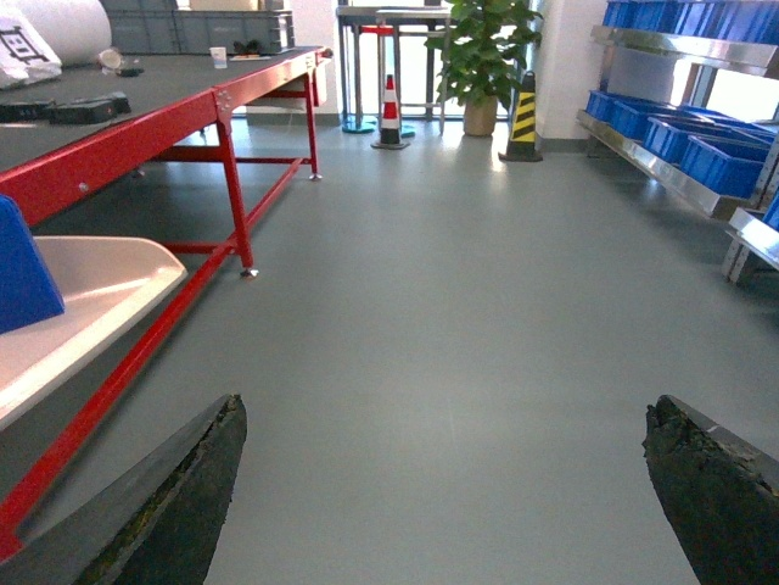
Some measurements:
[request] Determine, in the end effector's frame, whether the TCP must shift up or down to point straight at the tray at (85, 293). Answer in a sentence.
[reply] To aim directly at the tray at (85, 293), the end effector must shift, in its own frame, down.
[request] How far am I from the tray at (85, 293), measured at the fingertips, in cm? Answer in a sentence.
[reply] The distance from the fingertips to the tray at (85, 293) is 32.7 cm.
